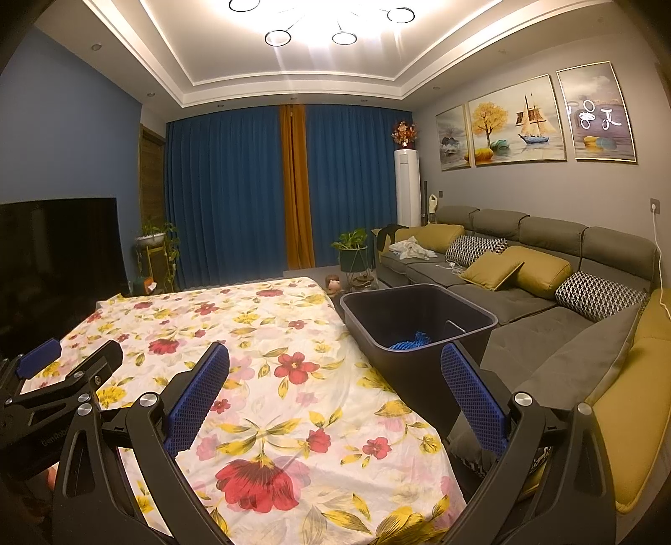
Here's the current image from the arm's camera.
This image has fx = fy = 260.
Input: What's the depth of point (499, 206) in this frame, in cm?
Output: About 222.2 cm.
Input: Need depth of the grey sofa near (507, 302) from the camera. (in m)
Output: About 1.331 m.
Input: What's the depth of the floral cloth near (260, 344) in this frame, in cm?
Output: About 42.0 cm.
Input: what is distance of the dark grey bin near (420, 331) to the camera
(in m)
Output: About 0.561 m.
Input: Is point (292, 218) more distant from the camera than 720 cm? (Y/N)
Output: N.
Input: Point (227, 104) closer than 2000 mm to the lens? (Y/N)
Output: N.
